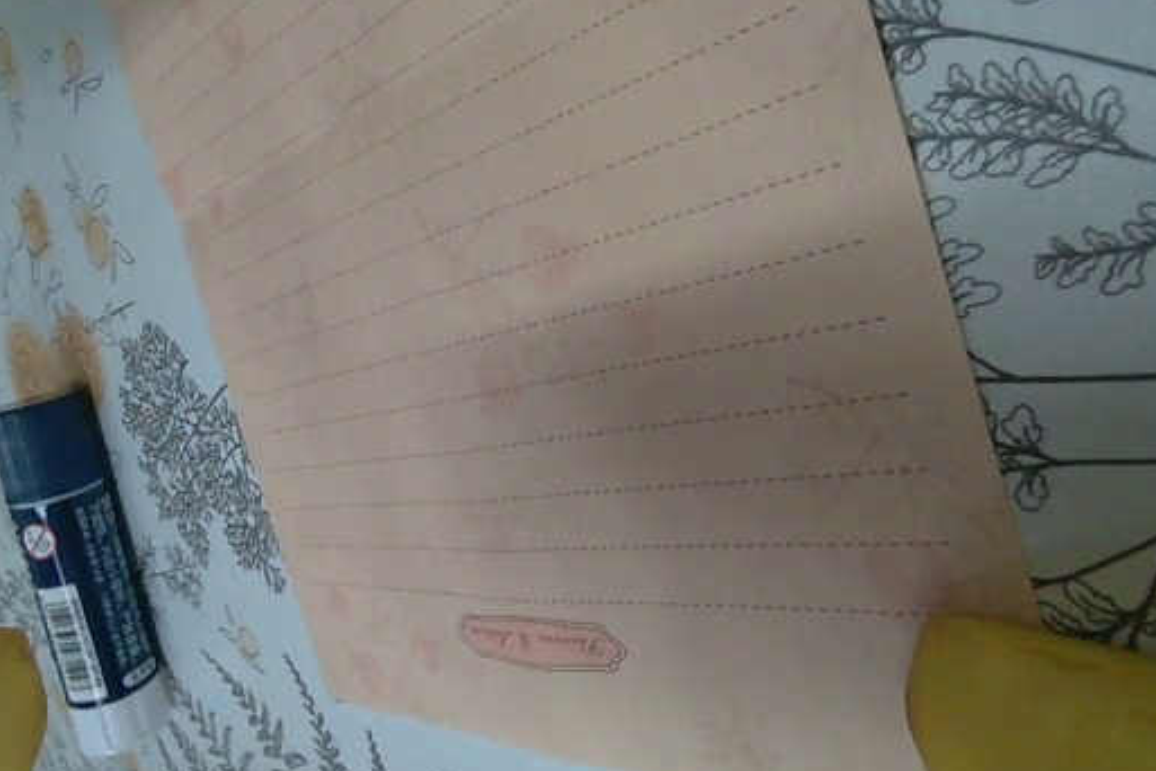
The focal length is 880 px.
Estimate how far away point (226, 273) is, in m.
0.174
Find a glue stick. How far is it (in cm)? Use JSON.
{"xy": [48, 447], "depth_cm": 22.6}
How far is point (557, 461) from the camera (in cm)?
12.4
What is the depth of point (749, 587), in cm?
10.6
